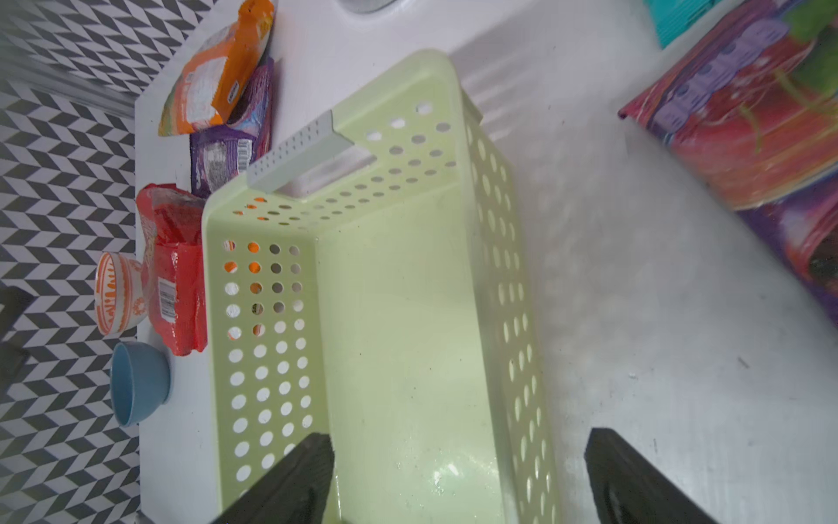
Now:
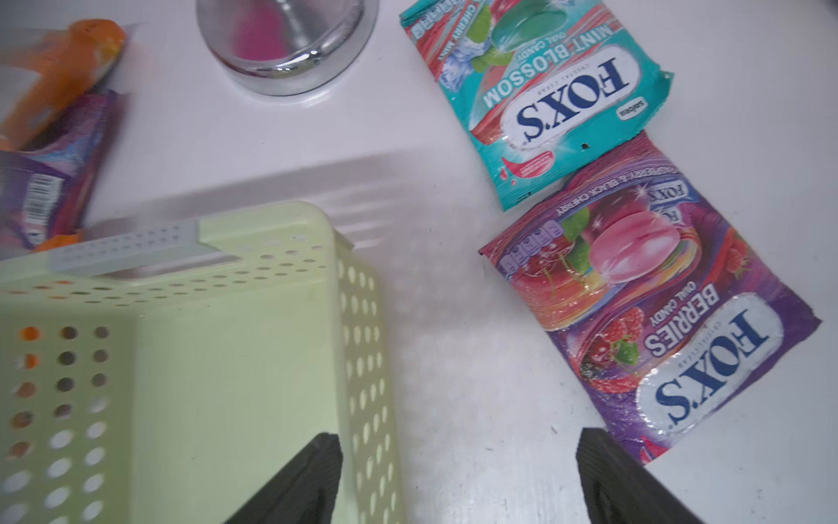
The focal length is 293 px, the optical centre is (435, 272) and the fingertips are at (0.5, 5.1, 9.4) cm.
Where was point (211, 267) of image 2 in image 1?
[353, 174]
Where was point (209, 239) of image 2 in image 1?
[342, 125]
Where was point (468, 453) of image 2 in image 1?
[630, 383]
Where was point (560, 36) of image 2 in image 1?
out of view
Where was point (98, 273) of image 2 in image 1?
[277, 186]
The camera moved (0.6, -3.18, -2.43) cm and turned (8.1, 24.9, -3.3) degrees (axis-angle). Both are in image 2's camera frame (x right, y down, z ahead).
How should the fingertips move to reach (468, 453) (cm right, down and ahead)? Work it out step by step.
Match in image 1: (630, 383)
Lens distortion: small, but non-square pixels can throw off triangulation
Estimated depth ≈ 18.3 cm
Right of the camera ≈ 2.0 cm
Down from the camera ≈ 10.6 cm
Offset = (right, down, depth) - fingertips = (2.0, 10.6, 18.3) - (0.5, 5.1, 9.4) = (1.5, 5.5, 8.9) cm
Between the fingers? no
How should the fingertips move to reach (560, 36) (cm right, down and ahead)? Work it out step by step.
Match in image 1: out of view, so can't triangulate
Estimated depth ≈ 20.6 cm
Right of the camera ≈ 8.7 cm
Down from the camera ≈ -15.5 cm
Offset = (right, down, depth) - fingertips = (8.7, -15.5, 20.6) - (0.5, 5.1, 9.4) = (8.2, -20.6, 11.2) cm
Between the fingers? no
